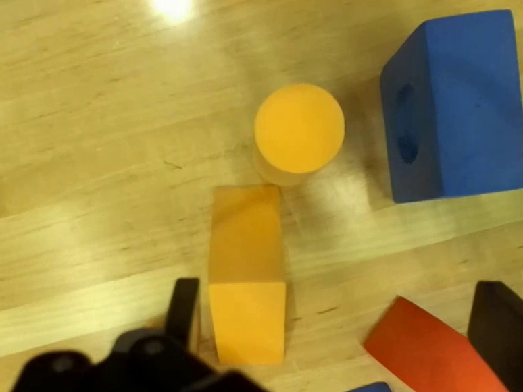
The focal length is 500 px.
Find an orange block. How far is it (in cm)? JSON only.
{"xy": [248, 297], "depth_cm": 24.1}
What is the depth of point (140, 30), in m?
0.285
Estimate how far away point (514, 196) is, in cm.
27.8
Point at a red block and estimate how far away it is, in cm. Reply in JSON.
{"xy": [432, 358], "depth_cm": 24.7}
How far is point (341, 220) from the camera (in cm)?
28.2
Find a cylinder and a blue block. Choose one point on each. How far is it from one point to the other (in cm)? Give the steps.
Cylinder: pixel (300, 131), depth ≈ 20.8 cm
Blue block: pixel (479, 108), depth ≈ 20.5 cm
Offset across the image ≈ 7.4 cm
Depth offset = 20.8 - 20.5 = 0.3 cm
Distance = √(offset across the image² + depth offset²) = √(7.4² + 0.3²) = 7.4 cm
